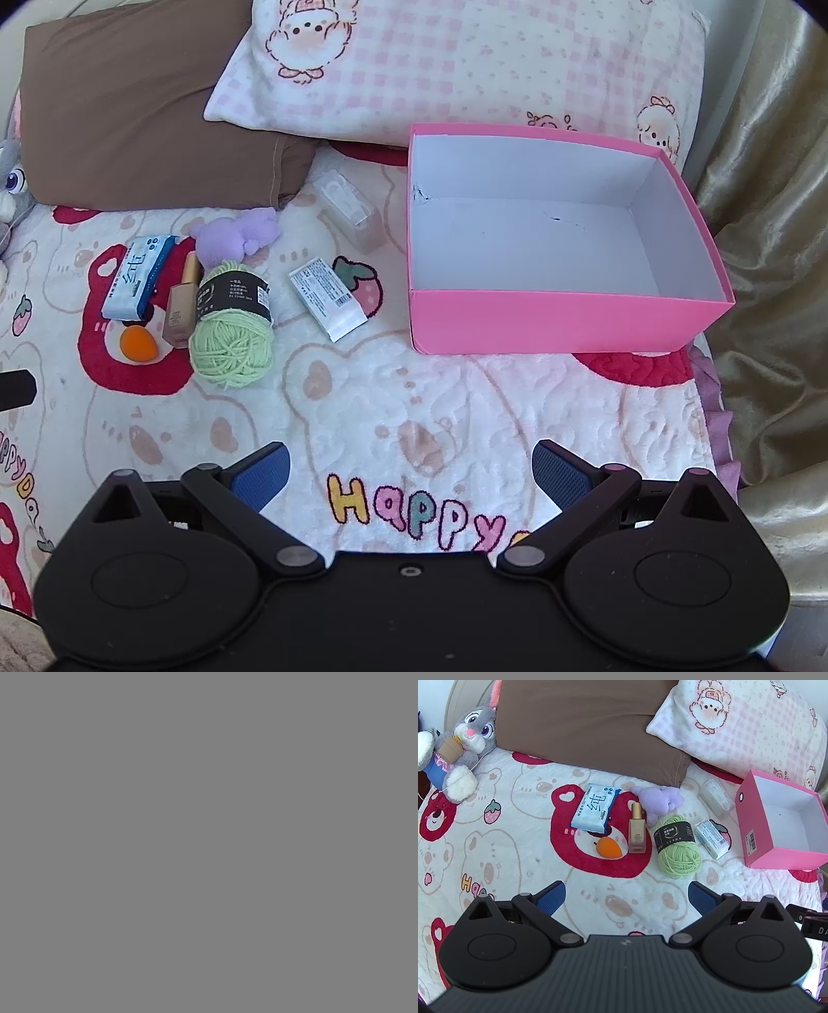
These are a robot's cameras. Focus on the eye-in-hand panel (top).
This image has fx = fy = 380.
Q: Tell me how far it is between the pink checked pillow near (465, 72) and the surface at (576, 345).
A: Just about 0.334 m.
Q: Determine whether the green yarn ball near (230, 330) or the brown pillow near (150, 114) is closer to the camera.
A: The closer one is the green yarn ball.
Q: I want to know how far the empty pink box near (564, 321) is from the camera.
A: That's 0.285 m.
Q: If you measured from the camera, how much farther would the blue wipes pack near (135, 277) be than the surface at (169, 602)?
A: Roughly 0.336 m.
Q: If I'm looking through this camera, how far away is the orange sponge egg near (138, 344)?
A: I'd say 0.345 m.
